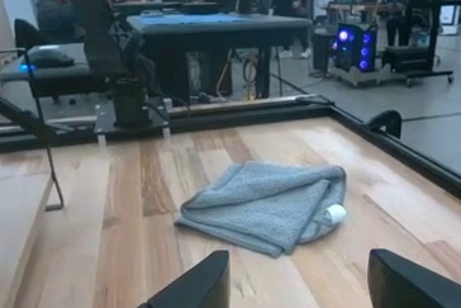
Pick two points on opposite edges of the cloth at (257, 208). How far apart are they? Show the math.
Physical size ≈ 15.4 cm
Endpoints: (182, 205), (325, 212)
Size in the image = √((325 − 182)² + (212 − 205)²) = 143 px
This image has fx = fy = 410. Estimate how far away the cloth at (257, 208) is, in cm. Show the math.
Depth = focal length × physical size / size in the image = 410 × 15.4 / 143 = 44.2 cm
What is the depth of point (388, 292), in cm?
9.1
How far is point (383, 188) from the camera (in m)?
0.514
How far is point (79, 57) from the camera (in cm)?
108.7
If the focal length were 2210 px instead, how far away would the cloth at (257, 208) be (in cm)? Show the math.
Depth = focal length × physical size / size in the image = 2210 × 15.4 / 143 = 238.0 cm
